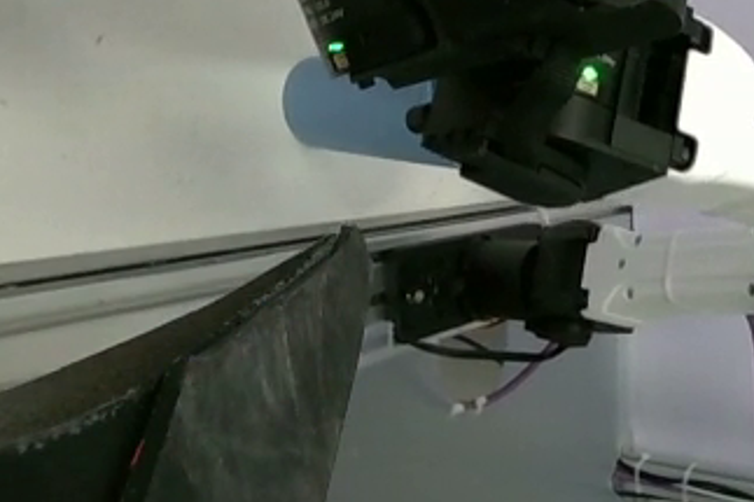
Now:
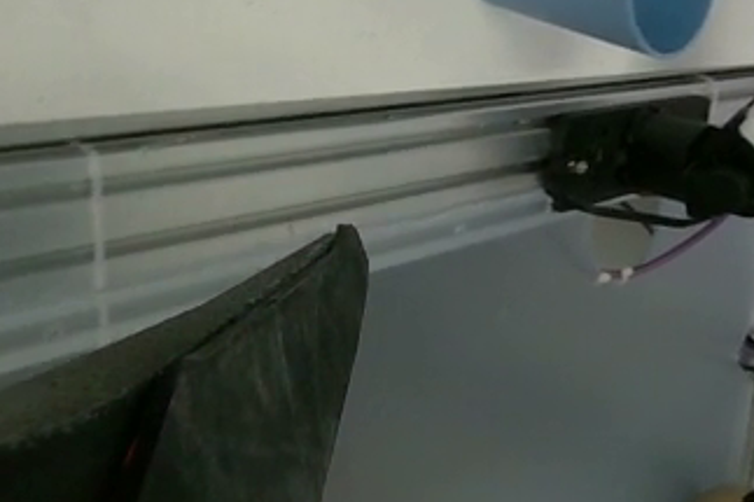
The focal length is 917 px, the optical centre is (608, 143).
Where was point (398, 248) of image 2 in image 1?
hidden
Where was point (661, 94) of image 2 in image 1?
[492, 224]
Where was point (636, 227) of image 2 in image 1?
[482, 363]
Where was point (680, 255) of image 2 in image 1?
[533, 376]
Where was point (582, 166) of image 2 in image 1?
[419, 297]
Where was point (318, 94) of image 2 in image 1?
[139, 242]
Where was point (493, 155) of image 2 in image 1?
hidden
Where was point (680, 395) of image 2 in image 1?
out of view
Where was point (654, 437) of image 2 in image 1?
out of view
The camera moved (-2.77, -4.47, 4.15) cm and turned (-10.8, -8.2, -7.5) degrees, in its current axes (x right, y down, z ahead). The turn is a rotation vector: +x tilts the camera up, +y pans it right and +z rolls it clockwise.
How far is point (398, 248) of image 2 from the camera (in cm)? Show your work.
In image 1: hidden, so can't triangulate
Depth by eye ≈ 54.0 cm
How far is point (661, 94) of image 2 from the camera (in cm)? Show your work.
In image 1: (492, 224)
Lens distortion: small
Without the rotation = (492, 224) rotated by (10.8, 8.2, 7.5) degrees = (626, 44)
Shift in y = 44 − 94 = -50 px
Pixels from centre = 44 − 143 = -99 px
Depth = (focal length × move down − pixels from centre × move ahead) / shift = (917 × (-4.47) − (-99) × 4.15) / (-50) = (-4098.99 − (-410.85)) / (-50) = -3688.14 / (-50) = 73.8 cm
